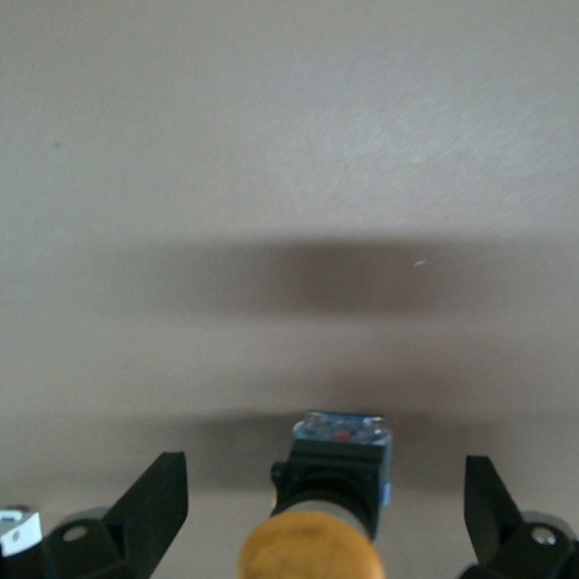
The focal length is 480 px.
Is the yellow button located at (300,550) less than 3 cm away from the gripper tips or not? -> No.
